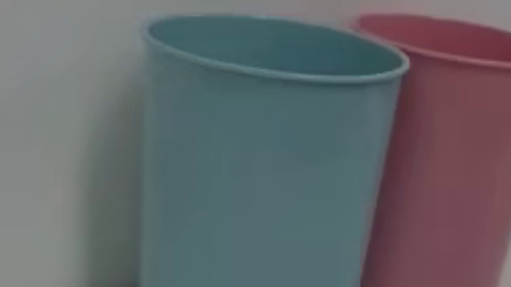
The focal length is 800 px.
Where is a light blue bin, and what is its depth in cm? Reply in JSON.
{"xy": [257, 196], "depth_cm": 44.2}
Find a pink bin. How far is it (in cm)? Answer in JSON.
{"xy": [469, 121], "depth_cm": 54.0}
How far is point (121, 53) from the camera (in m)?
0.539
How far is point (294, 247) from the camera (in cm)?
46.2
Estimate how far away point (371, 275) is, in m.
0.601
